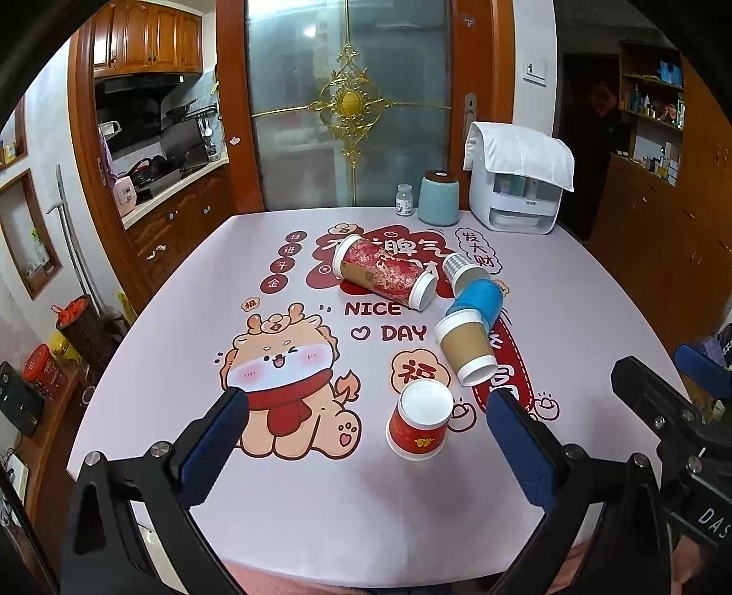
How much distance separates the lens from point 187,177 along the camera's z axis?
1522mm

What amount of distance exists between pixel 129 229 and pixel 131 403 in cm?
122.9

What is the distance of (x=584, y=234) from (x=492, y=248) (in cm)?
271.2

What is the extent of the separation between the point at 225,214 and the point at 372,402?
88.53 inches

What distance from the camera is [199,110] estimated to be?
63.98 inches

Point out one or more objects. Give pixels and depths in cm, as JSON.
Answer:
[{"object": "small red cup", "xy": [419, 421], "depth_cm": 24.1}, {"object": "table", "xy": [320, 504], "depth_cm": 24.4}]

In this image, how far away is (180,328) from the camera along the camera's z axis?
44.6 cm

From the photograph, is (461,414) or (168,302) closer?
(461,414)

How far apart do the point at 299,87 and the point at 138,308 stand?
4.239 feet

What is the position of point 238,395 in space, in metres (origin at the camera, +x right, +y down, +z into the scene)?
(-0.051, 0.034, 0.101)

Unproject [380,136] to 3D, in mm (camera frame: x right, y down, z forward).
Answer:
(48, -525, 732)

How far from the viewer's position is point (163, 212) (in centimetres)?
129.2

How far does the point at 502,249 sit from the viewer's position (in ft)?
2.09

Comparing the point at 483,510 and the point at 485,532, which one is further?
the point at 483,510

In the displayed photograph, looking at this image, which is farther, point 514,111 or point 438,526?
point 514,111

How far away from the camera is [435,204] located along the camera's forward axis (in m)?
0.69

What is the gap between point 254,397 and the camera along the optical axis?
34.5cm

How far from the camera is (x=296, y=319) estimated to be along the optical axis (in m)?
0.46
